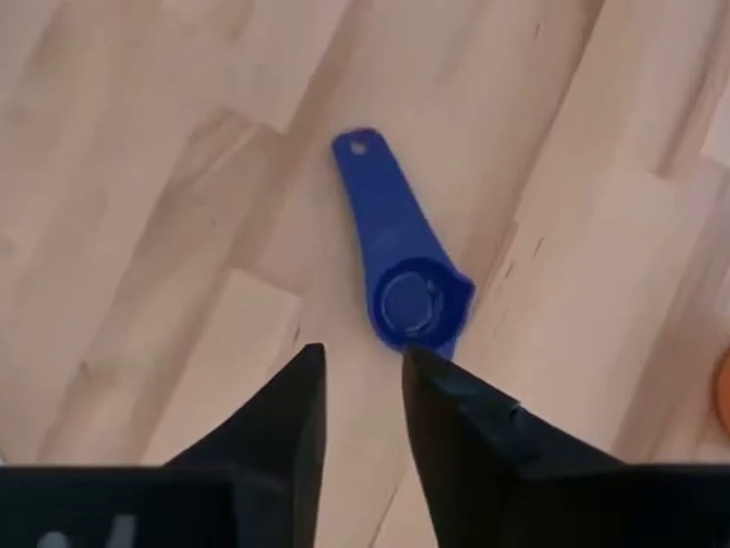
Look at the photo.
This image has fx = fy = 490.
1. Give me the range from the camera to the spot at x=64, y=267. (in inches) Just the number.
9.6
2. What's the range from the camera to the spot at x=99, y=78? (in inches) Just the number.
9.9
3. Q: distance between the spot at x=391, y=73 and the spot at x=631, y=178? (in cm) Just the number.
16.0
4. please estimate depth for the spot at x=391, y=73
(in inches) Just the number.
11.2
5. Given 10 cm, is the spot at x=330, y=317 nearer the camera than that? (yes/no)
No.
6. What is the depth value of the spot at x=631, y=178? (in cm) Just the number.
31.3
